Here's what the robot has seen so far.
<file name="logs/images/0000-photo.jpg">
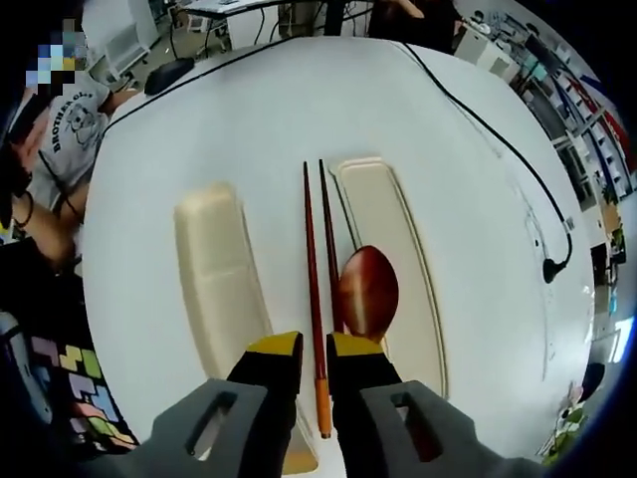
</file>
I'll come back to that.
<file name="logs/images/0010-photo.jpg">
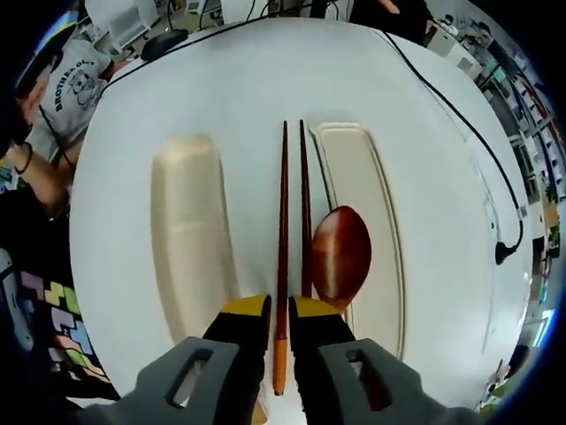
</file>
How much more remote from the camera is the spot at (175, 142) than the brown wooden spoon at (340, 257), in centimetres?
3.8 cm

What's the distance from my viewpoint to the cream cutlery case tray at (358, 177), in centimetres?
14.0 cm

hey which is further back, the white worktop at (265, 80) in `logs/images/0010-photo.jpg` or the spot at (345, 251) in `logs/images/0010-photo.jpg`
the white worktop at (265, 80) in `logs/images/0010-photo.jpg`

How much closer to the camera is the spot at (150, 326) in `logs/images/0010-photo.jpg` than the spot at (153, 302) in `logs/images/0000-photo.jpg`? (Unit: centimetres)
2.6 cm

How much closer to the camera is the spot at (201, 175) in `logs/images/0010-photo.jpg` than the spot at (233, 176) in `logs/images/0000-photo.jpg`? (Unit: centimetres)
3.0 cm

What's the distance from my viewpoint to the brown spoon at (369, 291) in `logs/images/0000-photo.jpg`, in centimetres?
12.6 cm

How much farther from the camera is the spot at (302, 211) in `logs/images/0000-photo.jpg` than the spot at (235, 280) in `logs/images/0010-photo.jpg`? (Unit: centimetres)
4.0 cm

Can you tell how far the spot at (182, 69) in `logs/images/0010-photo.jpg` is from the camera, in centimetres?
17.1 cm

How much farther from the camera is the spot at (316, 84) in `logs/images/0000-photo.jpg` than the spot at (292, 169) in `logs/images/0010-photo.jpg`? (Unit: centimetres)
6.8 cm

